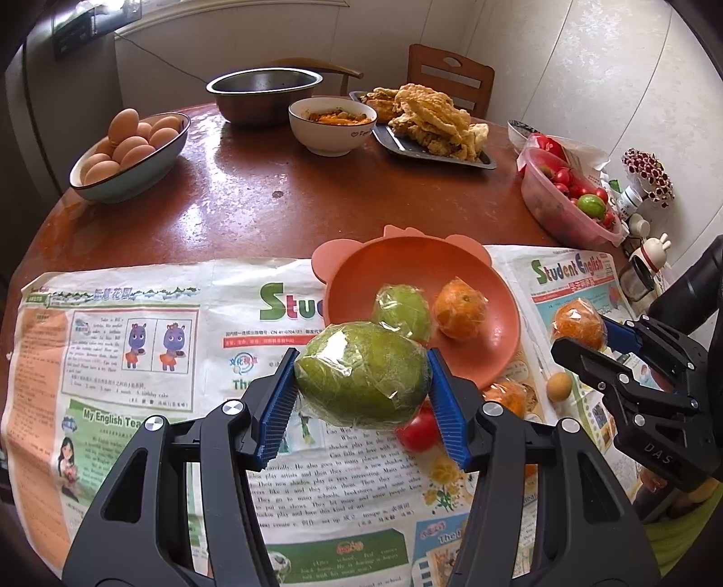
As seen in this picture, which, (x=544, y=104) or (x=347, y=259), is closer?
(x=347, y=259)

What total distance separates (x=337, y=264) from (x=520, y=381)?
176 millimetres

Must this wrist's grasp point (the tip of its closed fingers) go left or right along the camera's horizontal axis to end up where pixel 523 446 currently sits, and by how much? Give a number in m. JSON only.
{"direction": "right", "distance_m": 0.044}

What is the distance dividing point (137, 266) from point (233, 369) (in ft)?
0.46

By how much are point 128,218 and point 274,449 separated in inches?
11.72

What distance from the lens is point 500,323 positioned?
207mm

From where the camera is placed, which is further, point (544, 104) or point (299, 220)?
point (544, 104)

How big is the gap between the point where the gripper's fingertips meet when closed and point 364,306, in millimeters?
74

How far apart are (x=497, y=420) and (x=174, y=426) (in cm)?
10.0

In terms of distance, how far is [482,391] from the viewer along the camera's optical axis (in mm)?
161

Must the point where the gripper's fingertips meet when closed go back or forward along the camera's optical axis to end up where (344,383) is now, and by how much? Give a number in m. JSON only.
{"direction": "back", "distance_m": 0.041}

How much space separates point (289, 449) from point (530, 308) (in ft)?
0.80

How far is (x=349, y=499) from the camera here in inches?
5.17

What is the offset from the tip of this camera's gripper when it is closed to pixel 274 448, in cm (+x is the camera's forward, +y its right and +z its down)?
(-5.7, -2.7, 1.5)

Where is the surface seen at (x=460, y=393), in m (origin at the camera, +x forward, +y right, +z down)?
(0.084, 0.033, 0.035)

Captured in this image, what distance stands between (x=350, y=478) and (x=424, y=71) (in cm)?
122.2

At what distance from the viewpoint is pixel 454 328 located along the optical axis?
7.25 inches

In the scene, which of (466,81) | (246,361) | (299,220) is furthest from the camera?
(466,81)

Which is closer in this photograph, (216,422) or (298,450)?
(216,422)

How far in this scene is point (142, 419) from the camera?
128mm

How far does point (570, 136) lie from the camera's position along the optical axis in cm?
64.0

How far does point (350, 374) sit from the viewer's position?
0.295ft

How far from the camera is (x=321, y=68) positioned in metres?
0.81

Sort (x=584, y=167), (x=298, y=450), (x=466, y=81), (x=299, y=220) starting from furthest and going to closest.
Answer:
(x=466, y=81) → (x=584, y=167) → (x=299, y=220) → (x=298, y=450)

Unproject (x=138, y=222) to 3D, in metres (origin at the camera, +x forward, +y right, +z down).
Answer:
(0.217, -0.234, -0.069)

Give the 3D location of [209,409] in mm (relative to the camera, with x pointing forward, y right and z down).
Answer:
(145, -95, 76)

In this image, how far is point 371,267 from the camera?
213 millimetres
